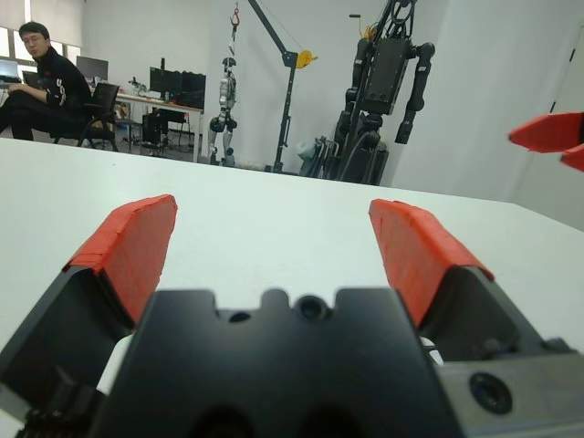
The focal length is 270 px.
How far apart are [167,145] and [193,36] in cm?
129.4

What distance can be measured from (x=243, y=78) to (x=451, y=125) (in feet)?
6.140

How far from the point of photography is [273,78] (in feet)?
8.675

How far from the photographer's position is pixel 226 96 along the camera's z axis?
2416 mm

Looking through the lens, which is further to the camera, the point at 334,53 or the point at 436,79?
the point at 334,53

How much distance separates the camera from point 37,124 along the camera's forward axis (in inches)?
78.74

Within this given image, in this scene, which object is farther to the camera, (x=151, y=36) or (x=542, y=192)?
(x=151, y=36)

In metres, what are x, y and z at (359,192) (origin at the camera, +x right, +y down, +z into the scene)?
(0.212, -0.093, 0.681)

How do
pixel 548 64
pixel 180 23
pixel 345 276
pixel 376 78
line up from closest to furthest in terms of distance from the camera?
pixel 345 276
pixel 376 78
pixel 548 64
pixel 180 23

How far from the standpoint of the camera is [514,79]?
6.496 feet

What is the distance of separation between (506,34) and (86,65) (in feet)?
13.858

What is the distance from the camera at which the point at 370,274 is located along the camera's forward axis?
0.308m

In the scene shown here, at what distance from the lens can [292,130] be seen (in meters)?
2.829

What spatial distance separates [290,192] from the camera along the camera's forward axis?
0.552 metres

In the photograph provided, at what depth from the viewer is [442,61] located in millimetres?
1944

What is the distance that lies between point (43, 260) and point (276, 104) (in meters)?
2.839

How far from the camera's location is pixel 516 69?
1954 millimetres

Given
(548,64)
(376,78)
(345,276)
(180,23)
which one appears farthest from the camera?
(180,23)

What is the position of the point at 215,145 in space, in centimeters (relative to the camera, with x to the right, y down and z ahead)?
(-58.6, -83.7, 273.7)

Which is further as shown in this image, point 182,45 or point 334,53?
point 182,45

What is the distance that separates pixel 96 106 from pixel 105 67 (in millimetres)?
1628

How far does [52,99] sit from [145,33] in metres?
1.790

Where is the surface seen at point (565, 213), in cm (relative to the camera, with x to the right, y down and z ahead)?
(211.6, -11.3, 193.8)
